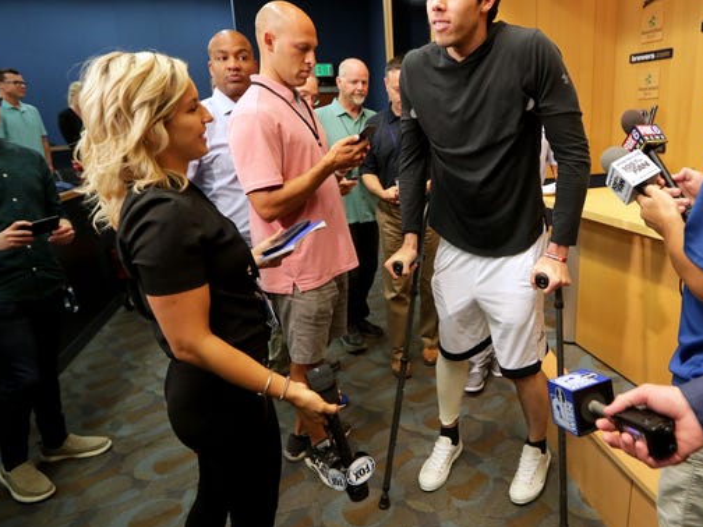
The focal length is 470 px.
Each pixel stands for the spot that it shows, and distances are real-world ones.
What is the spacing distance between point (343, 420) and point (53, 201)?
171 cm

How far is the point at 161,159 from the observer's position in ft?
3.44

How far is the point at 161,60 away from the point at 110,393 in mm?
2472

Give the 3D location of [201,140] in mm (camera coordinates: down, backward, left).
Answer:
(-294, -1124, 354)

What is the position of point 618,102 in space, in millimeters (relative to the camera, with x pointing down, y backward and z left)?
(-1129, -3187, -1871)

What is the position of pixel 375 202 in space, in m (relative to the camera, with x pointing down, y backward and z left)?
(-0.41, -3.12, -0.17)

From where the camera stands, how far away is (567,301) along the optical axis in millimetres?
2793

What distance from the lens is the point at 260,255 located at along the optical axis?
1388mm

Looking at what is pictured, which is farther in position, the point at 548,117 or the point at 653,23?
the point at 653,23

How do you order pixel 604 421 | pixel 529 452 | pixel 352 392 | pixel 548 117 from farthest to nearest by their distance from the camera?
pixel 352 392
pixel 529 452
pixel 548 117
pixel 604 421

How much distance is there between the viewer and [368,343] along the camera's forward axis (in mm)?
3256

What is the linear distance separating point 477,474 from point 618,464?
59 centimetres

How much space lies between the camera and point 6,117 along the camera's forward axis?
4472 millimetres

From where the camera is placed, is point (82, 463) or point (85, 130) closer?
point (85, 130)

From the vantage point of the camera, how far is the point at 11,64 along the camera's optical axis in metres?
7.75

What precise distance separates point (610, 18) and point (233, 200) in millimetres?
2840

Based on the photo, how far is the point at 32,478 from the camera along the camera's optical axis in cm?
211

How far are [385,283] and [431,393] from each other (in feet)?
2.31

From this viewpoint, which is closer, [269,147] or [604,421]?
[604,421]

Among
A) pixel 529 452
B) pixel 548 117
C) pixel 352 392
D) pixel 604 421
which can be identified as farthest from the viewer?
pixel 352 392

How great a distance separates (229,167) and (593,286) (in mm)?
2043

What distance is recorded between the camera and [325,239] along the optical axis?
1.78 metres

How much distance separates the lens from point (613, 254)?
2406 mm
